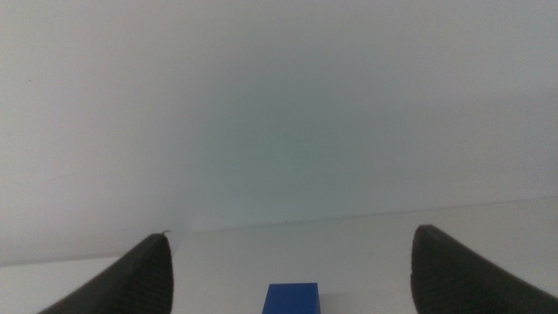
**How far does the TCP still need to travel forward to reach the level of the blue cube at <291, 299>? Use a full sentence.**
The remaining forward travel before the fingers are even with the blue cube at <291, 299> is 8.2 inches.

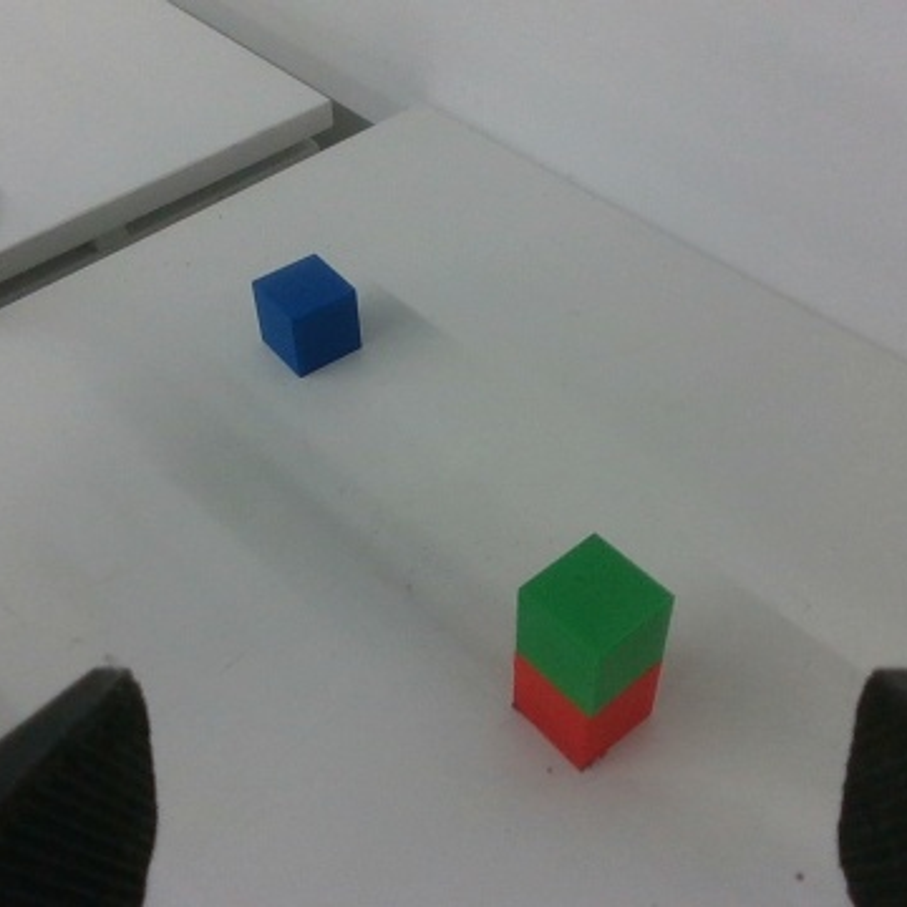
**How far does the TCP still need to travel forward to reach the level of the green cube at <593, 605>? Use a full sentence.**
The remaining forward travel before the fingers are even with the green cube at <593, 605> is 13.5 inches.

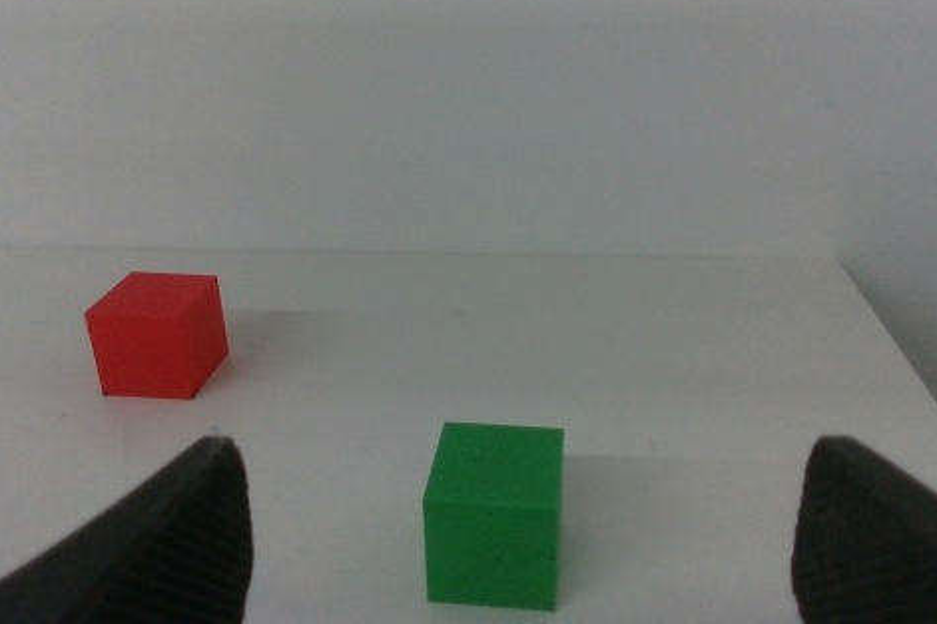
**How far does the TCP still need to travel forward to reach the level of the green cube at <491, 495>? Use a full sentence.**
The remaining forward travel before the fingers are even with the green cube at <491, 495> is 7.1 inches.

